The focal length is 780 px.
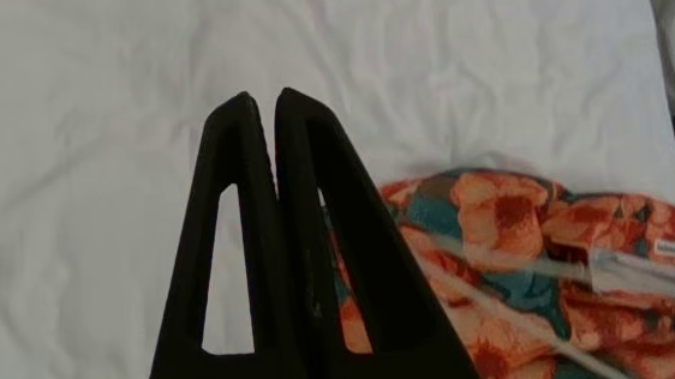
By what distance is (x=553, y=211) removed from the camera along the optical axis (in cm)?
75.0

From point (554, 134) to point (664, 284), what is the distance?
0.17 meters

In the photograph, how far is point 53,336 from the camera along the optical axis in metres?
0.53

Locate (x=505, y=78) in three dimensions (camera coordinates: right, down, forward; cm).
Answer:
(16.1, -11.2, 80.9)

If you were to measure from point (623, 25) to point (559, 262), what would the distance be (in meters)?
0.35

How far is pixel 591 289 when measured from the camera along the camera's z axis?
69.4 centimetres

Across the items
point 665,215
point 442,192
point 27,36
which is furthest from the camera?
point 665,215

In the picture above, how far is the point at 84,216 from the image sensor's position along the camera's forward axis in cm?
56.2

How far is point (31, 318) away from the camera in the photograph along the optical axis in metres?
0.53

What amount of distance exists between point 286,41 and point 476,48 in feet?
0.69

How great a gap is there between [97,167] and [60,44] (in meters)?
0.10

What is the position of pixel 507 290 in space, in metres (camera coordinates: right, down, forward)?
(0.128, 0.078, 0.643)

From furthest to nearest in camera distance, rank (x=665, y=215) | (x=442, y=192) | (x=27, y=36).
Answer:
(x=665, y=215) > (x=442, y=192) > (x=27, y=36)

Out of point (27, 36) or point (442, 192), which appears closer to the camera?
point (27, 36)

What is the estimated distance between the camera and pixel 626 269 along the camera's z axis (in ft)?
2.48

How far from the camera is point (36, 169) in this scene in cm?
55.1

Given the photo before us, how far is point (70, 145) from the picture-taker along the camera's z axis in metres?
0.57

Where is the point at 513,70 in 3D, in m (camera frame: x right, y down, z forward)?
(0.171, -0.121, 0.817)

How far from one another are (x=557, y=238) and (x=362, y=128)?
0.19 m

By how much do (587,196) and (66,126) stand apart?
1.611 feet

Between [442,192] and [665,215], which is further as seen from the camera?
[665,215]

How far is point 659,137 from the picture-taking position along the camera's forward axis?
902 millimetres

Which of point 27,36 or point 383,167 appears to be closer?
point 27,36
